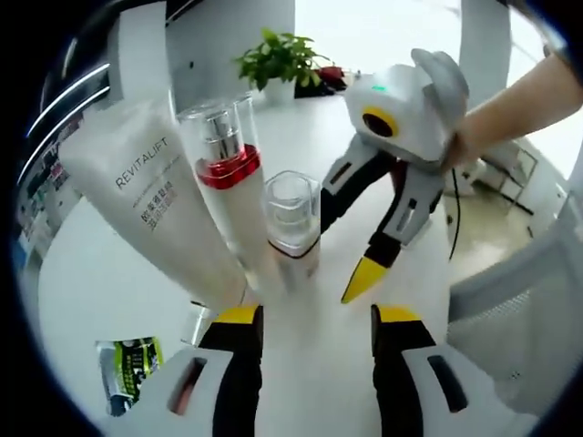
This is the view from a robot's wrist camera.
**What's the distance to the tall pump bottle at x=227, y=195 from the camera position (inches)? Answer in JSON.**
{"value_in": 4.2}

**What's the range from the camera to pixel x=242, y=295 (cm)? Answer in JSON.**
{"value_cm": 14.4}

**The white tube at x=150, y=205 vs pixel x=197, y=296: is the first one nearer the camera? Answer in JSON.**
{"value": true}

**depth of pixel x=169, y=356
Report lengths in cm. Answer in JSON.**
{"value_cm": 12.1}

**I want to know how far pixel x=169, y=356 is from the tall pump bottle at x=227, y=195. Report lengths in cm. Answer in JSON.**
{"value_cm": 18.0}

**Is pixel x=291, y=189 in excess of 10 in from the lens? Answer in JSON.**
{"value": false}

